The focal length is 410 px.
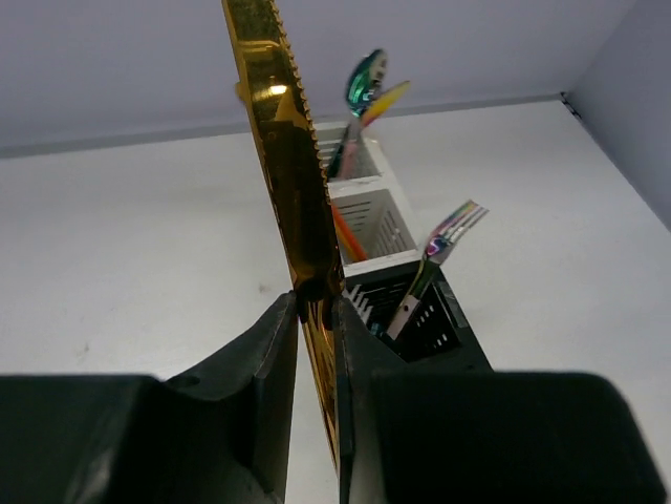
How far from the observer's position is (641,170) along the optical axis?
0.686m

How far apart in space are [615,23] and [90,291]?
2.899 feet

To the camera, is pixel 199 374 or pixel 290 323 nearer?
pixel 199 374

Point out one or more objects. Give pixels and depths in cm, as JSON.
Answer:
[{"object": "gold serrated knife", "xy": [275, 126], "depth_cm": 12.1}, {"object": "iridescent fork", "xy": [453, 231], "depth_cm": 34.2}]

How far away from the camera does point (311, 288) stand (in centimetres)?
14.4

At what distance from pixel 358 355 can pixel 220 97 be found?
577 mm

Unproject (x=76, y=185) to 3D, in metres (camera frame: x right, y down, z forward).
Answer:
(-0.325, -0.093, 0.518)

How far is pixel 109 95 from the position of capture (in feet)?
1.744

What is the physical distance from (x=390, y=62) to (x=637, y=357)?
51.9 cm

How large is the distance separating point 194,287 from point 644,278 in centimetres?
59.9

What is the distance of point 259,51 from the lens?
113mm

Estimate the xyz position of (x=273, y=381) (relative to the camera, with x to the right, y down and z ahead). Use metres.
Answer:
(-0.012, 0.026, 0.087)

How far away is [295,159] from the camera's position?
12.6 cm

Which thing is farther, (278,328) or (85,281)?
(85,281)

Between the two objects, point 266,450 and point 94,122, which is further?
point 94,122

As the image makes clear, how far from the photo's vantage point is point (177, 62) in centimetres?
52.2

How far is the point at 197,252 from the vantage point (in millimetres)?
492

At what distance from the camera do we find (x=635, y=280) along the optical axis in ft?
1.830
